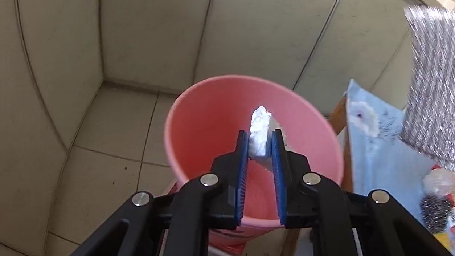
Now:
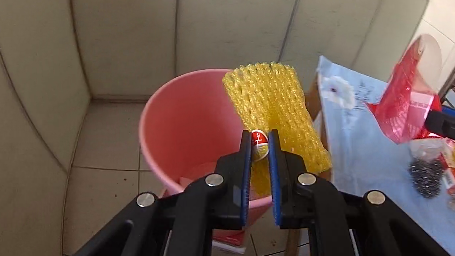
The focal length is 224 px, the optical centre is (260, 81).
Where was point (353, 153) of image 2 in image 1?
[373, 182]
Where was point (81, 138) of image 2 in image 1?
[87, 118]
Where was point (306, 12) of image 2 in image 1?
[335, 31]
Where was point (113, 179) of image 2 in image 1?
[113, 165]
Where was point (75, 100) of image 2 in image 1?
[88, 79]
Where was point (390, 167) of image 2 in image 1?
[404, 199]
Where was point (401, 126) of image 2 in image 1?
moved
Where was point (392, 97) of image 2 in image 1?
moved
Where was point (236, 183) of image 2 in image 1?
on the gripper
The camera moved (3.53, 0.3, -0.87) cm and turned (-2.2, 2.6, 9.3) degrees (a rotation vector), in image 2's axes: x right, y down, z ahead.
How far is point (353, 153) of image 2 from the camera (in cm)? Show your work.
Same point in image 1: (373, 182)
Lens distortion: too large to triangulate
Depth ≈ 28.3 cm
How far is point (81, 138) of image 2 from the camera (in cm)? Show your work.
Same point in image 1: (87, 118)
Lens distortion: too large to triangulate
Depth ≈ 61.6 cm
